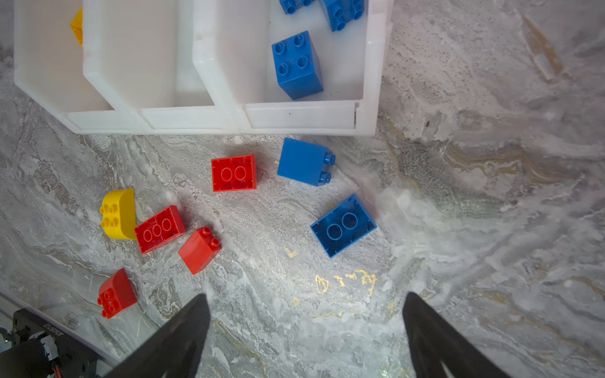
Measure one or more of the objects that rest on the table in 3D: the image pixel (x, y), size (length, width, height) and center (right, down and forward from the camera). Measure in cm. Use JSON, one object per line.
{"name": "red toy brick", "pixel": [235, 173], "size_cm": [4.9, 3.1, 2.3], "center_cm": [-6.6, -1.5, 22.2]}
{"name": "red toy brick", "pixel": [197, 252], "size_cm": [4.2, 3.4, 1.6], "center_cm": [-11.4, 6.5, 24.4]}

